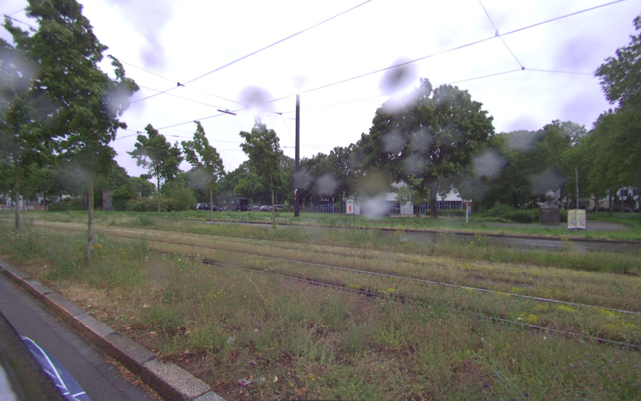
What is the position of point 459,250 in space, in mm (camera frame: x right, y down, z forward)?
(4189, 1426, 9671)

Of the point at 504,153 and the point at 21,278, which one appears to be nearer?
the point at 21,278

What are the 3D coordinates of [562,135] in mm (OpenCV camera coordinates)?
(49455, -12459, 66870)

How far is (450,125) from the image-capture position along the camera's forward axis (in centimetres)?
2679

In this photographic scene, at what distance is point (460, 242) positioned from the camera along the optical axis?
9.92 metres

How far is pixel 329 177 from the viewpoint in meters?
45.6

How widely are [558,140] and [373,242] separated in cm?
6915

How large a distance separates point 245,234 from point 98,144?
361 inches

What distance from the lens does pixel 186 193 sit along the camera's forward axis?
146 feet

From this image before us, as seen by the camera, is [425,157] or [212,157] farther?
[425,157]

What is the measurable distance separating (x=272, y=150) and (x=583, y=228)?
15.2 m

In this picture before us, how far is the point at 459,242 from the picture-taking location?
10.3 m

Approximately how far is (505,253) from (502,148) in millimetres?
22757

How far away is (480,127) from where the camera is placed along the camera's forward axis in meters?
27.4

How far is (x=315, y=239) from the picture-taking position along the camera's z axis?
45.7 ft

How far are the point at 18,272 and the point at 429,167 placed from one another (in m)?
25.7

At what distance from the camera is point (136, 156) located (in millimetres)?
23785

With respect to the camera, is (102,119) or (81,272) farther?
(102,119)

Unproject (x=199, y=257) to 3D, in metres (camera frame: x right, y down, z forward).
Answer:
(-3.25, 1.56, 9.30)

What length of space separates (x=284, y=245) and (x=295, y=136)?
2008 centimetres

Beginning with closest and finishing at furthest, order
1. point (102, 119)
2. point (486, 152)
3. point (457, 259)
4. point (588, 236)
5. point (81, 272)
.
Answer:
point (81, 272)
point (102, 119)
point (457, 259)
point (588, 236)
point (486, 152)

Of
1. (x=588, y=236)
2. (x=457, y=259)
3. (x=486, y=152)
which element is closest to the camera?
(x=457, y=259)

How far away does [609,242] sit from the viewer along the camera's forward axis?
13006 mm
